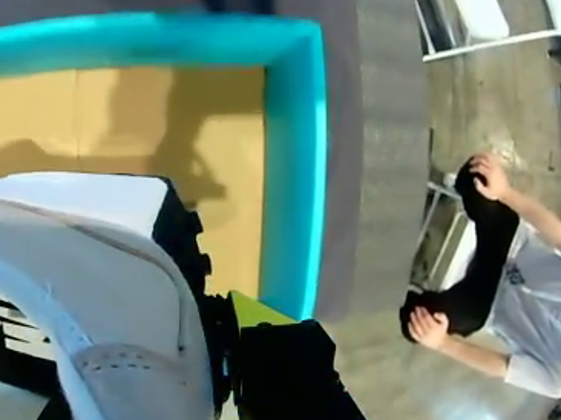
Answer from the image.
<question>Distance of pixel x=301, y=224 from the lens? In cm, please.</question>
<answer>27 cm.</answer>
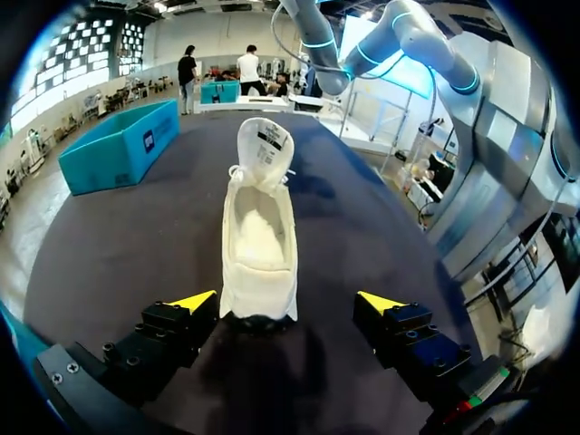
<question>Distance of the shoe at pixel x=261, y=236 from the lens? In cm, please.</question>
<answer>28 cm.</answer>
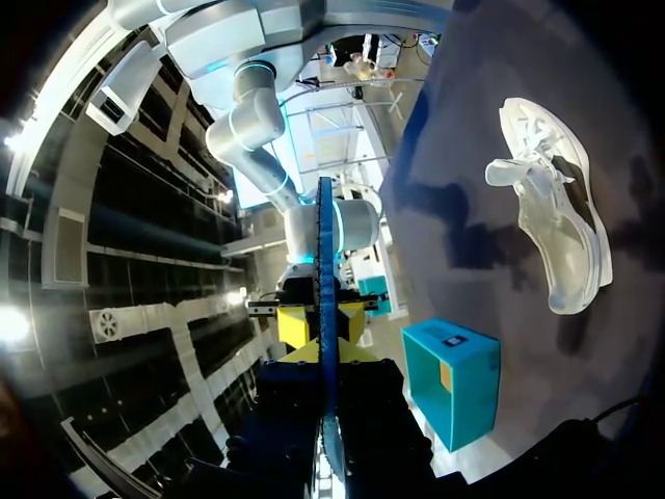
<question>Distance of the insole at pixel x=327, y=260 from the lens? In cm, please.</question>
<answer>10 cm.</answer>
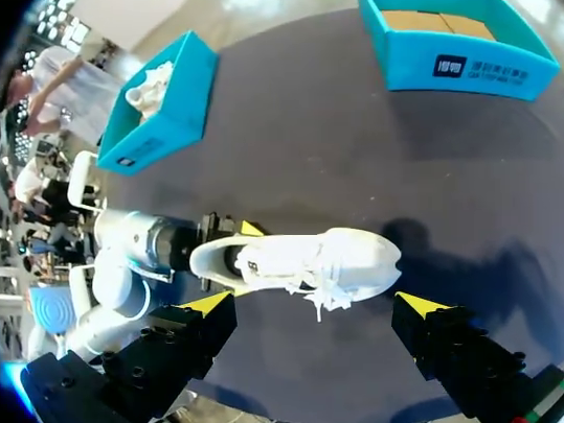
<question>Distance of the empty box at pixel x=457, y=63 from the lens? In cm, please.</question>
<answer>20 cm.</answer>
